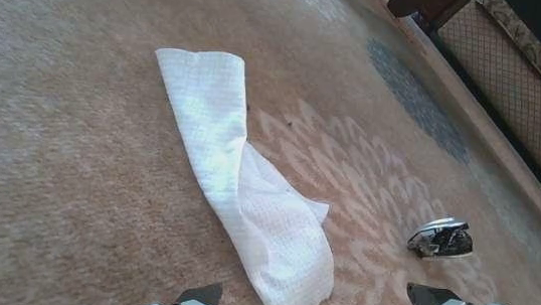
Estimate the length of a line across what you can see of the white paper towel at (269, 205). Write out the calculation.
True size ≈ 21.0 cm
Opposite edges: (187, 51), (320, 301)
Size in pixels = sqrt((320 - 187)^2 + (301 - 51)^2) = 283 px
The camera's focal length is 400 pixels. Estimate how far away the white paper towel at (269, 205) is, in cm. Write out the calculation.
Depth = focal length * true size / size in pixels = 400 * 21.0 / 283 = 29.7 cm
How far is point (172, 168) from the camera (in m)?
0.255
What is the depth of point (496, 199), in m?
0.903
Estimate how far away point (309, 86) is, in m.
0.500
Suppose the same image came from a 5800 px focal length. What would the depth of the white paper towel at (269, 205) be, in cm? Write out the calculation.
Depth = focal length * true size / size in pixels = 5800 * 21.0 / 283 = 430.4 cm
